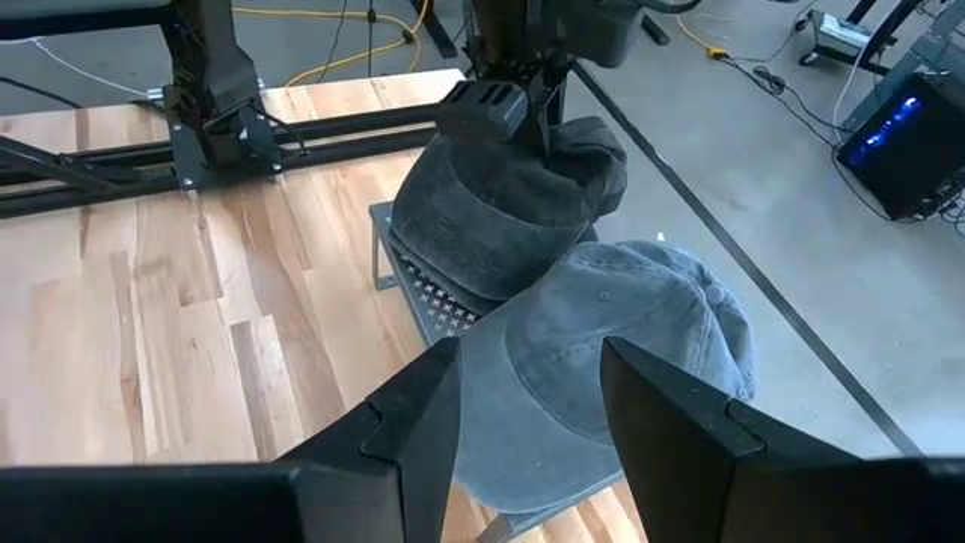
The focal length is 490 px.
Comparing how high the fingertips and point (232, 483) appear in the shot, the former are higher.
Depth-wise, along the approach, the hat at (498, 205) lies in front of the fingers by 0.34 m.
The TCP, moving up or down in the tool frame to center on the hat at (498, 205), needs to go 0.04 m down.
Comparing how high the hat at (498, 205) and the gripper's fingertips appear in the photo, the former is higher.
